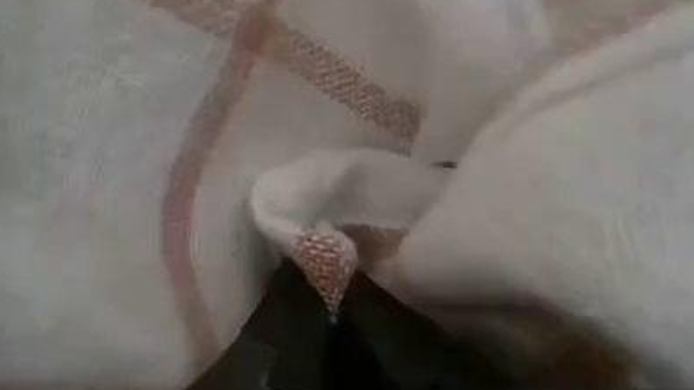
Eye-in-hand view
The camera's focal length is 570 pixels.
The distance from the camera to the point at (239, 285) is eleven centimetres.
The z-distance from the camera to the point at (292, 214) is eleven centimetres.
In this image, the depth of the point at (482, 75) is roughly twelve centimetres.
Measured from the camera, the point at (488, 212) is ten centimetres away.
The point at (113, 59) has a depth from the camera of eleven centimetres.
Between the point at (578, 256) and the point at (48, 149), the distance is ten centimetres.
The point at (48, 149) sits eleven centimetres from the camera.
